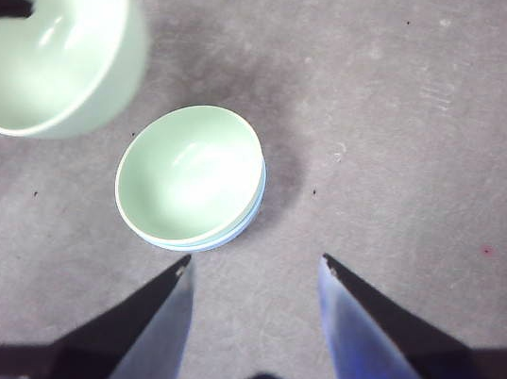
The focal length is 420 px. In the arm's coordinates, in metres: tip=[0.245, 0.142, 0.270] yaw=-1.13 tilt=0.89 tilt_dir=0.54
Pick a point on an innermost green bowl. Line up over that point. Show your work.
Innermost green bowl: at (188, 177)
Spot straight below the gripper: (287, 364)
Gap right in the image ~ -0.098 m
Gap up in the image ~ 0.176 m
Image right, in the arm's axes = (cos(yaw), sin(yaw)) = (cos(-1.13), sin(-1.13)) = (0.427, -0.904)
Image up, in the arm's axes = (-sin(yaw), cos(yaw)) = (0.904, 0.427)
Move = gap right * image right + gap up * image up = -0.098 * (0.427, -0.904) + 0.176 * (0.904, 0.427) = (0.117, 0.164) m
Goal = tip + move = (0.245, 0.142) + (0.117, 0.164) = (0.362, 0.306) m
Distance to move = sqrt(0.117**2 + 0.164**2) = 0.201 m
Lined up already (within 0.02 m)? 0.201 >= 0.02, so no
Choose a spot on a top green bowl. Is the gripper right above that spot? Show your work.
Top green bowl: at (52, 74)
Spot straight below the gripper: (287, 364)
Gap right in the image ~ -0.192 m
Gap up in the image ~ 0.216 m
Image right, in the arm's axes = (cos(yaw), sin(yaw)) = (cos(-1.13), sin(-1.13)) = (0.427, -0.904)
Image up, in the arm's axes = (-sin(yaw), cos(yaw)) = (0.904, 0.427)
Move = gap right * image right + gap up * image up = -0.192 * (0.427, -0.904) + 0.216 * (0.904, 0.427) = (0.113, 0.266) m
Goal = tip + move = (0.245, 0.142) + (0.113, 0.266) = (0.358, 0.408) m
Distance to move = sqrt(0.113**2 + 0.266**2) = 0.289 m
Lined up (within 0.02 m)? 0.289 >= 0.02, so no
